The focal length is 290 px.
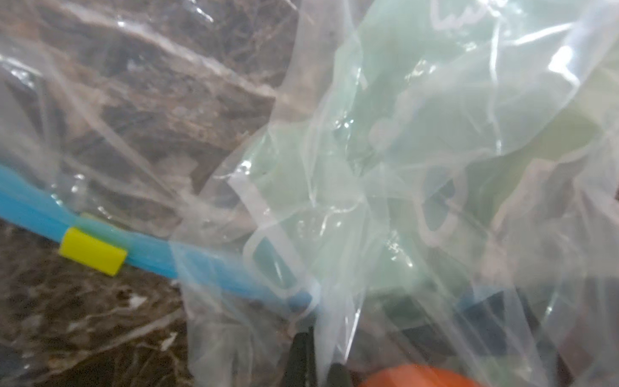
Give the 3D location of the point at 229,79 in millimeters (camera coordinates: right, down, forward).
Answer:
(-26, -35, 93)

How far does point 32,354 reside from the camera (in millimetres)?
75

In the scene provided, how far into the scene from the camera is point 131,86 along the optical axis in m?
0.082

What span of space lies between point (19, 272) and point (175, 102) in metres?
0.057

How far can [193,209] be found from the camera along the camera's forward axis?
0.297 ft

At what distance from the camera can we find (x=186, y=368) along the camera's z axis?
9.2 cm

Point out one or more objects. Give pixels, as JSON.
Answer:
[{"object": "zip-top bag", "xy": [438, 131]}]

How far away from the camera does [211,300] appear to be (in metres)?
0.094

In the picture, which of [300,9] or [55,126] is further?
[300,9]

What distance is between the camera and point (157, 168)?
8.6 centimetres

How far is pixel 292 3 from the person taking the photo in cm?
10.1

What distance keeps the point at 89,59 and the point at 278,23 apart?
58mm

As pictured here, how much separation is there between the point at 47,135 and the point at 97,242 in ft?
0.096

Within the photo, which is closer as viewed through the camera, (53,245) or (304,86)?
(53,245)

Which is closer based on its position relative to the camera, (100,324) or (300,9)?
(100,324)

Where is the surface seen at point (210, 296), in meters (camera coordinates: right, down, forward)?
(-0.032, 0.031, 0.094)

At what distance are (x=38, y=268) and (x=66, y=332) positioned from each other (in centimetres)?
1.8

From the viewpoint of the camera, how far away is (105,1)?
0.078 m
